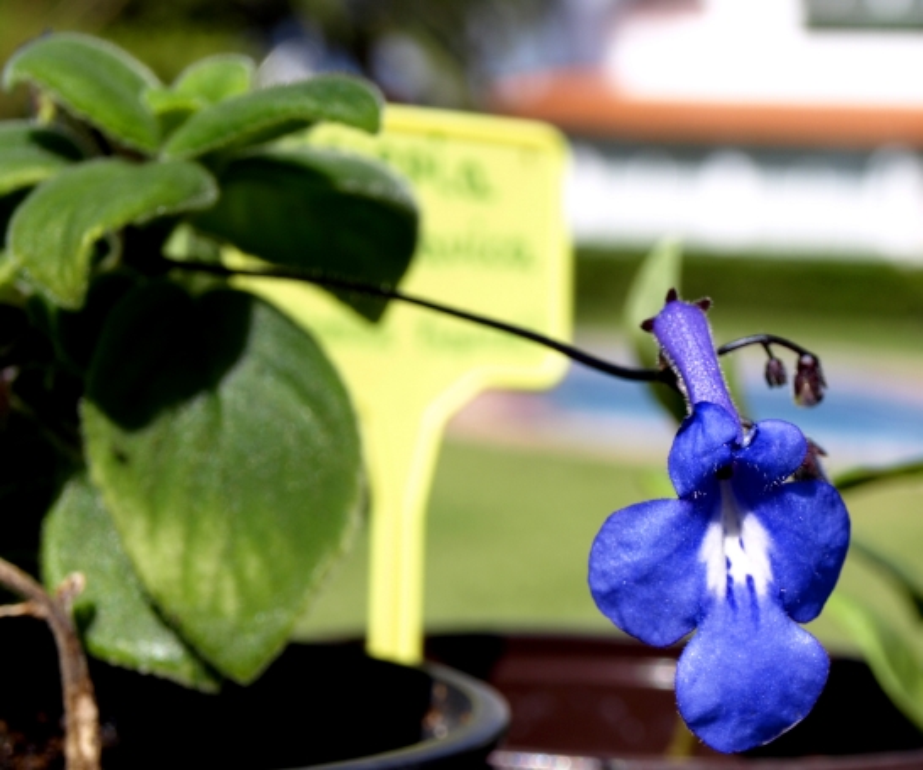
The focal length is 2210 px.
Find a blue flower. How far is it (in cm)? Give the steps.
Pixel: (726, 556)
Edges: (695, 306), (746, 748)
Size in the image = sqrt((746 - 695)**2 + (748 - 306)**2) = 445 px
Actual size ~ 4.9 cm
Depth = focal length * actual size / size in the image = 2210 * 4.9 / 445 = 24.3 cm
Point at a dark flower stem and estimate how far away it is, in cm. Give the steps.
Pixel: (479, 319)
Edges: (164, 259), (803, 350)
Size in the image = sqrt((803 - 164)**2 + (350 - 259)**2) = 645 px
Actual size ~ 8.4 cm
Depth = focal length * actual size / size in the image = 2210 * 8.4 / 645 = 28.8 cm
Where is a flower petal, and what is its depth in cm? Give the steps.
Pixel: (748, 674)
Edges: (709, 743), (783, 612)
Size in the image = sqrt((783 - 709)**2 + (743 - 612)**2) = 150 px
Actual size ~ 1.6 cm
Depth = focal length * actual size / size in the image = 2210 * 1.6 / 150 = 23.6 cm
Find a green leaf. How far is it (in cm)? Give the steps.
Pixel: (222, 465)
Edges: (174, 286), (266, 664)
Size in the image = sqrt((266 - 174)**2 + (664 - 286)**2) = 389 px
Actual size ~ 5.3 cm
Depth = focal length * actual size / size in the image = 2210 * 5.3 / 389 = 30.1 cm
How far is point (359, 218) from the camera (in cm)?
35.3
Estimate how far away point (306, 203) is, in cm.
35.3
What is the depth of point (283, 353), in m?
0.318
